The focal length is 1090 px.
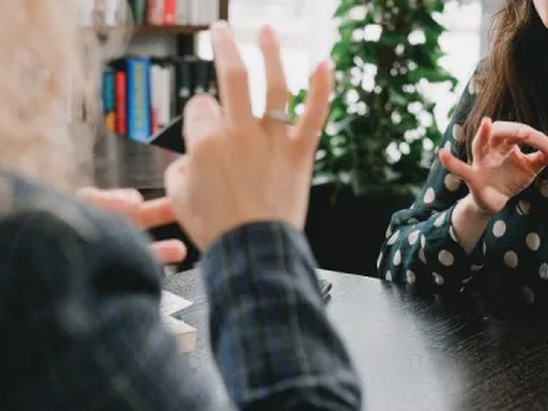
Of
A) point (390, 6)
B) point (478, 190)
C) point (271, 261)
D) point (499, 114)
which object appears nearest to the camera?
point (271, 261)

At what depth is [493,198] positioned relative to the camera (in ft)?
5.31

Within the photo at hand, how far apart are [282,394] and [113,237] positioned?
19cm

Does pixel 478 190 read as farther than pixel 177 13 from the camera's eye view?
No

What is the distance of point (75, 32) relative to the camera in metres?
0.68

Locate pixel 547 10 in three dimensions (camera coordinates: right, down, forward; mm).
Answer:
(454, -323, 1784)

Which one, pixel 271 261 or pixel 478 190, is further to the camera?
pixel 478 190

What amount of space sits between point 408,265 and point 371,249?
2124 mm

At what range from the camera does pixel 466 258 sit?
67.7 inches

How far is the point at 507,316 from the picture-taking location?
150cm

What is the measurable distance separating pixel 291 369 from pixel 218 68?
227 mm

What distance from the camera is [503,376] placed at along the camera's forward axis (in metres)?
1.29

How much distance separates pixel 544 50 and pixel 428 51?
1857 mm

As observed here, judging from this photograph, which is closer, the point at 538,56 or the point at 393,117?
the point at 538,56

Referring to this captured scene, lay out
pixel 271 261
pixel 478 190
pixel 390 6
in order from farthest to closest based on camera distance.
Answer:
pixel 390 6
pixel 478 190
pixel 271 261

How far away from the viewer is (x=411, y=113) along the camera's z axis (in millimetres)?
3808

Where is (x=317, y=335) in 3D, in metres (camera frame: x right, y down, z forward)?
(0.03, 0.08, 0.72)

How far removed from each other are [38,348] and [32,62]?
187 mm

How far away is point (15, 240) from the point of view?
53 centimetres

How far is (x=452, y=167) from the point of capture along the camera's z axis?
155 centimetres

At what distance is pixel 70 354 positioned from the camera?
0.53 meters

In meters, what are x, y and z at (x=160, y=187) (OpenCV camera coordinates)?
(-0.25, -0.04, 2.42)
